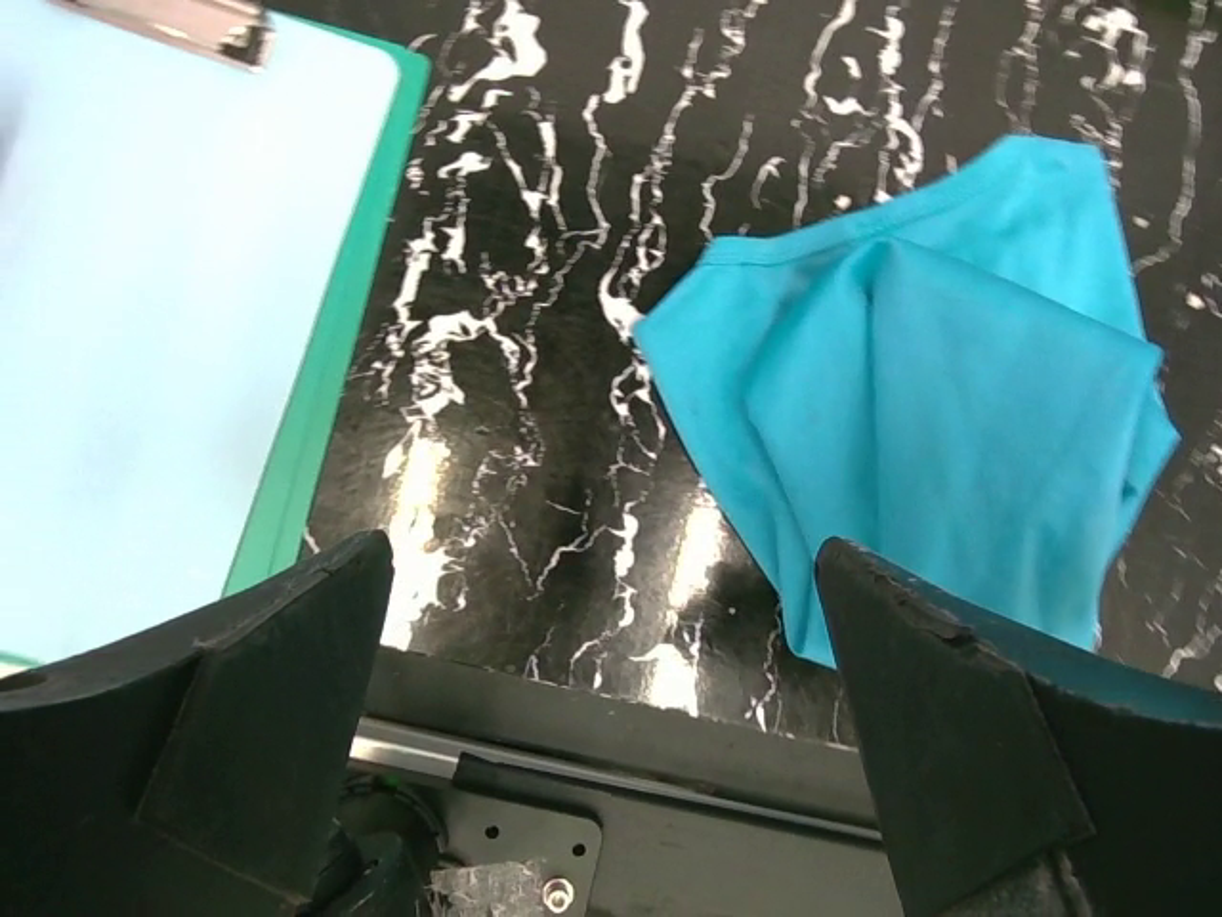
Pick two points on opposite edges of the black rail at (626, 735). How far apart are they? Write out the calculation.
Physical span: about 3.4 cm
Endpoints: (619, 772), (633, 704)
Apparent span = sqrt((633 - 619)^2 + (772 - 704)^2) = 69 px
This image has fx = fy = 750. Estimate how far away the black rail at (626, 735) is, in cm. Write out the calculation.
Distance = focal length * physical span / apparent span = 750 * 3.4 / 69 = 37.0 cm
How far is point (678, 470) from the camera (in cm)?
35.2
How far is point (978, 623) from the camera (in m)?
0.10
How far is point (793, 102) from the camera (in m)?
0.36
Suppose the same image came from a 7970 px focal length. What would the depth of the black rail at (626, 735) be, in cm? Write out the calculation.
Distance = focal length * physical span / apparent span = 7970 * 3.4 / 69 = 392.7 cm
